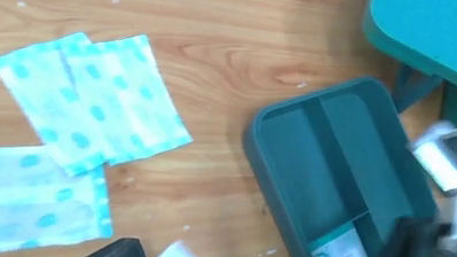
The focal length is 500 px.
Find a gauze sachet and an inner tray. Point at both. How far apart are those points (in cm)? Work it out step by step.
Gauze sachet: at (24, 205), depth ≈ 29.7 cm
Inner tray: at (338, 171), depth ≈ 42.2 cm
Difference in the image plane ≈ 20.4 cm
Depth difference = 42.2 - 29.7 = 12.5 cm
Straight-line distance = √(difference in the image plane² + depth difference²) = √(20.4² + 12.5²) = 23.9 cm
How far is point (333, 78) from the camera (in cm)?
45.9
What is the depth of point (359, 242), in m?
0.424
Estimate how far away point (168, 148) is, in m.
0.354
